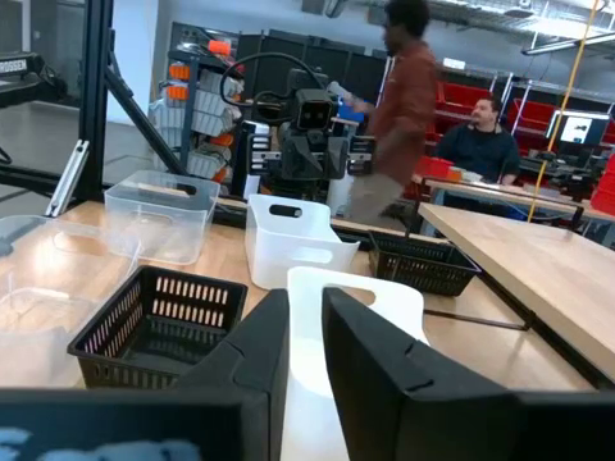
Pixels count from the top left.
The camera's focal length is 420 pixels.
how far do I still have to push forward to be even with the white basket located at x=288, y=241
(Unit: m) 0.387 m
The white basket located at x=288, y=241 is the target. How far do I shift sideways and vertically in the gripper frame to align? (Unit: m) right by 0.021 m and down by 0.133 m
